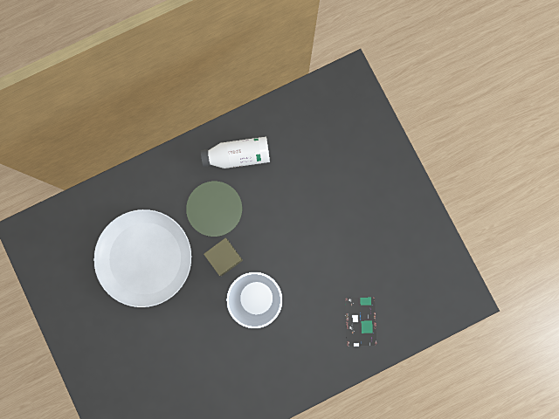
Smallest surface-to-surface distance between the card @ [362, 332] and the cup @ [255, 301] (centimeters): 12.7
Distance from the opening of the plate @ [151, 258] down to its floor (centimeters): 1.9
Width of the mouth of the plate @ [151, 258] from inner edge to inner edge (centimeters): 17.1
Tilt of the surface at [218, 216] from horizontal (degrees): 0
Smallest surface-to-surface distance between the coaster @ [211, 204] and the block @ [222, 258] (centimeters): 1.0
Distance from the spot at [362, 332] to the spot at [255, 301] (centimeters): 20.0
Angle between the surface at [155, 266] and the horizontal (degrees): 0
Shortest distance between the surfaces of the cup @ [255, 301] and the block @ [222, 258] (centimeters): 3.1
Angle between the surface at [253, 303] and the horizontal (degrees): 0
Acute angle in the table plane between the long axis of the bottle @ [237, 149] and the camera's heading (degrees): 80
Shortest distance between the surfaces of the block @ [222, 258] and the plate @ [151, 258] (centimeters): 2.4
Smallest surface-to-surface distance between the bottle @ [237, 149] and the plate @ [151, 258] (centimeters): 11.0
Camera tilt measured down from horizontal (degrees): 83
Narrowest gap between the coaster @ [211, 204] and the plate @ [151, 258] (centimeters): 2.3
